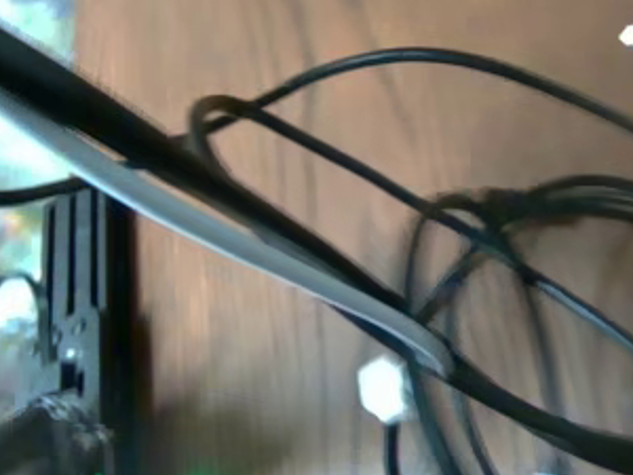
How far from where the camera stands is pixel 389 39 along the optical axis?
0.400 m

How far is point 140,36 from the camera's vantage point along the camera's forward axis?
1.802ft

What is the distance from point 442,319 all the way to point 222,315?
0.138 m

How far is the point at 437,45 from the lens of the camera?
377 mm

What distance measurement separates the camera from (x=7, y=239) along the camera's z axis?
1243 mm

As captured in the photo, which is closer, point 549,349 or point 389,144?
point 549,349

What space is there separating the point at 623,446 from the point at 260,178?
25.4 cm

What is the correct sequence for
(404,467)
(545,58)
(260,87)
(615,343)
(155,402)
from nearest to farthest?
(615,343)
(404,467)
(545,58)
(155,402)
(260,87)

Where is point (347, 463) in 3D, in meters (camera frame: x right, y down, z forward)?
(0.015, 0.105, 0.322)

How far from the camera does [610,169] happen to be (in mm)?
295

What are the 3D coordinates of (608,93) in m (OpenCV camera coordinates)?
(0.138, -0.068, 0.308)

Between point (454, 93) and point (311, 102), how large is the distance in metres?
0.096

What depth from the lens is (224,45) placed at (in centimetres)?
48.6

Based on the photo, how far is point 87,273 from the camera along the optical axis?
449 millimetres

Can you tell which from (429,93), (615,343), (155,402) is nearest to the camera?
(615,343)

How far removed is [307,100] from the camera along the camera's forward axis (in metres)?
0.420

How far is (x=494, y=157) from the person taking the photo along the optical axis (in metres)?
0.332

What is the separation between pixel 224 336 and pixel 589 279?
0.203 metres

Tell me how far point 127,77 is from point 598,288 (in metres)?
0.395

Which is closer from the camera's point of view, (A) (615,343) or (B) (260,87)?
(A) (615,343)

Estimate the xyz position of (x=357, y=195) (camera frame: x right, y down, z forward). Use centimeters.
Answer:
(2.3, -2.3, 37.3)

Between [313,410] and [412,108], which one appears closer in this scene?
[313,410]

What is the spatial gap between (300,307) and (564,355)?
144 mm
